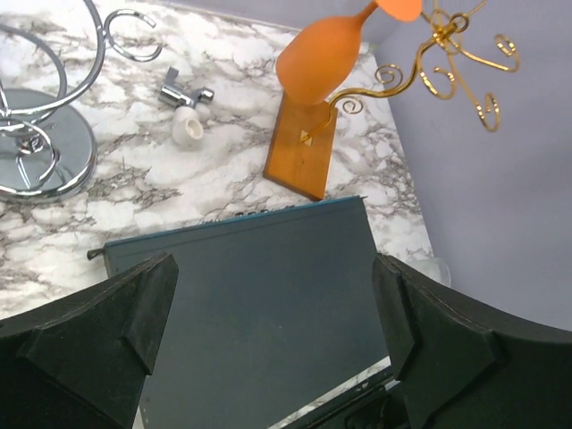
Q1. Report the point-to-point distance between the point at (x=355, y=56) and the point at (x=33, y=160).
A: 27.9 cm
B: 40.4 cm
A1. B

Q2. Depth order question: does the point at (x=56, y=34) come after the point at (x=33, y=160) going away from the camera?
A: No
B: Yes
A2. B

Q3. I need to know which of the point at (x=289, y=397) and the point at (x=355, y=56) is farther from the camera.
A: the point at (x=355, y=56)
B: the point at (x=289, y=397)
A3. B

Q4. Quick one: depth of the point at (x=21, y=49)?
A: 89.2 cm
B: 45.4 cm
A4. B

Q5. What's the as-the-crow-flies distance from the point at (x=289, y=397) to the point at (x=21, y=49)?
A: 36.3 cm
B: 59.3 cm
A5. B

Q6. distance from camera to the point at (x=406, y=334)?
A: 5.9 cm
B: 21.7 cm
C: 41.4 cm
D: 11.3 cm
A6. D

Q7. What depth does the camera see the point at (x=186, y=39) at?
A: 32.8 cm
B: 18.2 cm
C: 59.2 cm
A7. C

